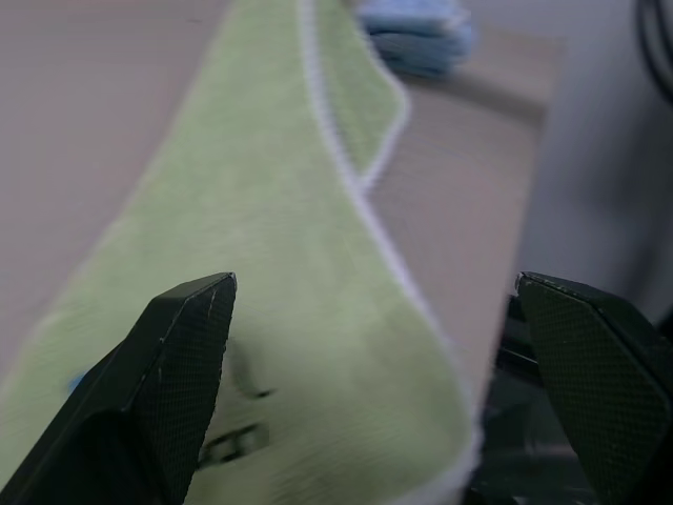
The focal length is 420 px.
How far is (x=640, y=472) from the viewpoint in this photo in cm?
6.1

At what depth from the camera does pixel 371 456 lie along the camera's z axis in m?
0.137

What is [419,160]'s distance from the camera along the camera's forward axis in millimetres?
289

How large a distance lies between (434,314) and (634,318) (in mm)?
119

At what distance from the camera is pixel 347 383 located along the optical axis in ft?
0.515

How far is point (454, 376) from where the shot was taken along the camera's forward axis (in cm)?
16.5

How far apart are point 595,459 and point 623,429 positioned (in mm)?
10

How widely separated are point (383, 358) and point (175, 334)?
113 mm

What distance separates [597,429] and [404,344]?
105mm

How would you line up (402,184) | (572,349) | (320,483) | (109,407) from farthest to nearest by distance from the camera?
(402,184) → (320,483) → (572,349) → (109,407)

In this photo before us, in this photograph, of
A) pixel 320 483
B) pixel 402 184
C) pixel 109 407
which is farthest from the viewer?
pixel 402 184

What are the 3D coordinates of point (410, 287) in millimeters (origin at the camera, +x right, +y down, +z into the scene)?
(35, 16, 199)

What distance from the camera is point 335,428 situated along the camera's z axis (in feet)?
0.467

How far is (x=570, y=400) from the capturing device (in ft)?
0.262

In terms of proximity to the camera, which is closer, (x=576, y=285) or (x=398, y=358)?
(x=576, y=285)

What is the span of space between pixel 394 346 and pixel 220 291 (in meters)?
0.098

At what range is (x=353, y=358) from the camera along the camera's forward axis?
166mm

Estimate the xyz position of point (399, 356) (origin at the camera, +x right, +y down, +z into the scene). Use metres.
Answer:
(0.025, 0.042, 0.170)

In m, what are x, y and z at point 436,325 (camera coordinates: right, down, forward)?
(0.044, 0.032, 0.184)

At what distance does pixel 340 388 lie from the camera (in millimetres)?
155

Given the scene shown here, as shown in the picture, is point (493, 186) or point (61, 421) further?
point (493, 186)

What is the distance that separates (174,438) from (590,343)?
73mm

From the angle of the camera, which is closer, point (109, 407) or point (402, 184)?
point (109, 407)
